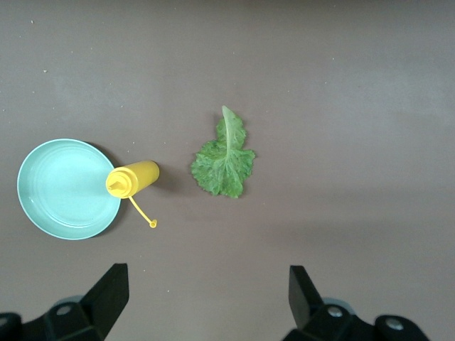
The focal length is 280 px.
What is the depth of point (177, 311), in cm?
58.7
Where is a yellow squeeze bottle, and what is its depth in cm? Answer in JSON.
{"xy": [125, 180], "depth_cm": 39.1}
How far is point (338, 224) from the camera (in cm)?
55.9
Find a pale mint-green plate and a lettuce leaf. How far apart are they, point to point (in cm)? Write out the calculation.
Pale mint-green plate: at (65, 198), depth: about 54.5 cm
Lettuce leaf: at (222, 166), depth: about 52.7 cm
Difference in the image plane: about 31.9 cm
Depth difference = 54.5 - 52.7 = 1.8 cm
Distance = sqrt(difference in the image plane^2 + depth difference^2) = sqrt(31.9^2 + 1.8^2) = 32.0 cm
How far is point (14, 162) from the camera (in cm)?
54.1
